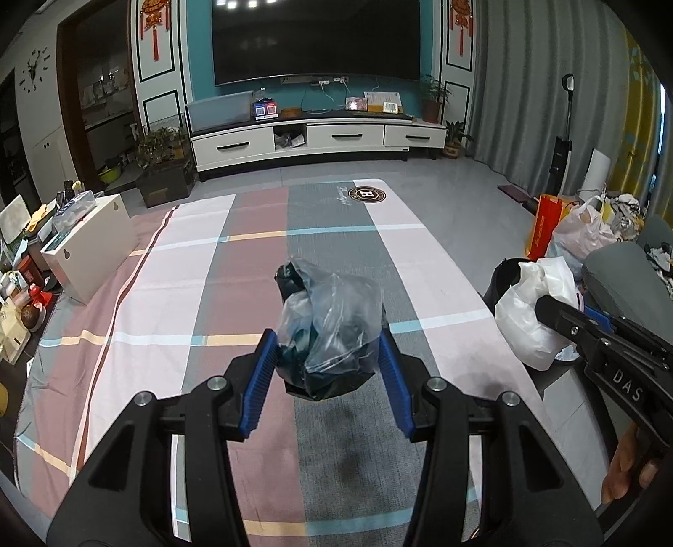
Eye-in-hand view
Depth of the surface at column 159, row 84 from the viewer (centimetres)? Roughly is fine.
Around 132 centimetres.

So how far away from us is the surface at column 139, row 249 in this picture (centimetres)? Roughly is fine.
The camera is 42 centimetres from the surface at column 139, row 249.

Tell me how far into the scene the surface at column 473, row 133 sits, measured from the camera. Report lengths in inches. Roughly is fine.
Approximately 82 inches.

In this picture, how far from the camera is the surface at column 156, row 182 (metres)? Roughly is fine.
Maybe 1.42 metres.

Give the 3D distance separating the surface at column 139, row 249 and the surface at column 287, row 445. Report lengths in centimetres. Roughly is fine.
They're about 45 centimetres apart.

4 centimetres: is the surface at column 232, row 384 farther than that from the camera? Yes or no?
yes

